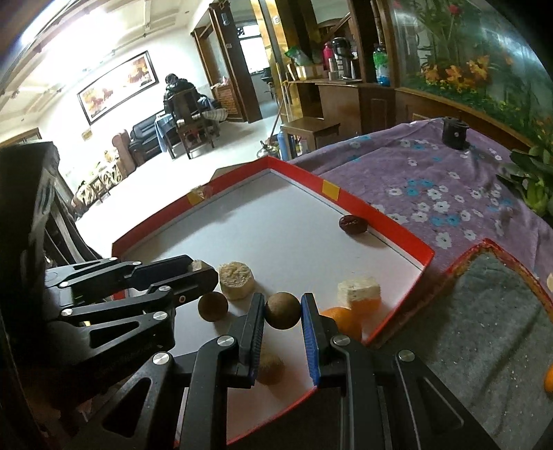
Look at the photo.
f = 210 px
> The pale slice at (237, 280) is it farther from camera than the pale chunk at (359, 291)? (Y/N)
Y.
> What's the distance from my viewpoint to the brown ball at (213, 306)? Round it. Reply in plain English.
It's 15 centimeters away.
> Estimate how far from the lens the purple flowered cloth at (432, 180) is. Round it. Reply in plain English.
Around 25 centimeters.
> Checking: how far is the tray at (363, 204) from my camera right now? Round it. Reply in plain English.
Roughly 20 centimeters.
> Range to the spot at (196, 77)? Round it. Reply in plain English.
316 centimeters or so.
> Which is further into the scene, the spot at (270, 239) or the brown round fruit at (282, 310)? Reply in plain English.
The spot at (270, 239).
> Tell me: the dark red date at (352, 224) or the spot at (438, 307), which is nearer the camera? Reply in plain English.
The spot at (438, 307) is closer to the camera.
